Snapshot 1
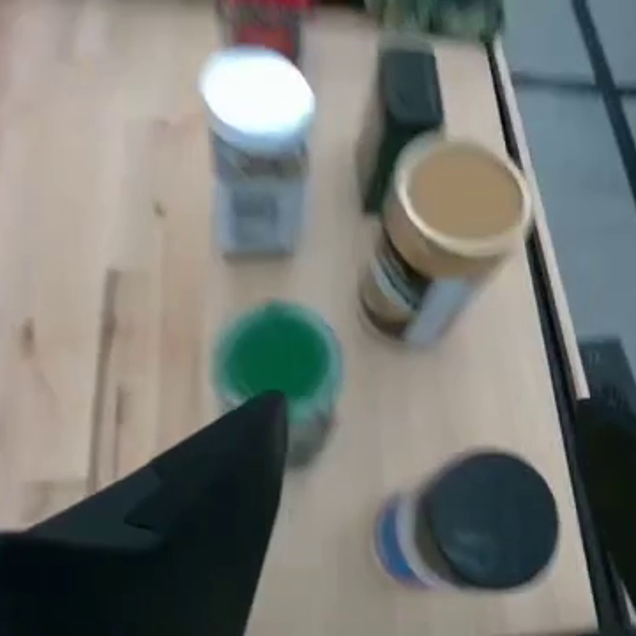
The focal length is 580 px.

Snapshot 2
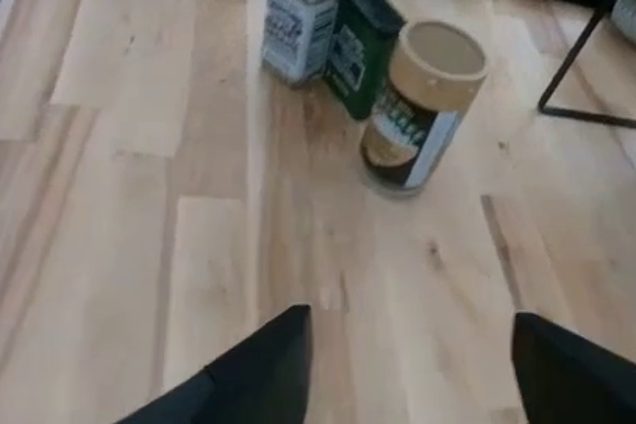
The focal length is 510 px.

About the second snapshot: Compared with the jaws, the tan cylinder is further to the right in the image.
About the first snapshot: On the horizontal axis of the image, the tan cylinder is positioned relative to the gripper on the right.
